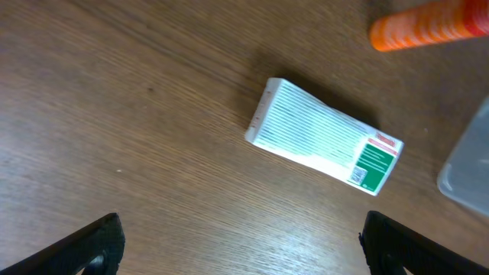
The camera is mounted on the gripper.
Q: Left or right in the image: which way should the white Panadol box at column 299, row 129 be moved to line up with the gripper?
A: Left
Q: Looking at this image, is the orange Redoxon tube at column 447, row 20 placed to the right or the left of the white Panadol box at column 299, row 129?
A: Right
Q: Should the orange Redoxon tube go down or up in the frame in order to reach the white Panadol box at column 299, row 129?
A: Down
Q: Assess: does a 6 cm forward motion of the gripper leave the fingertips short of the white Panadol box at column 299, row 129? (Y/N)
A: Y
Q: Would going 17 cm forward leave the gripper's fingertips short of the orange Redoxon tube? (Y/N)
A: N
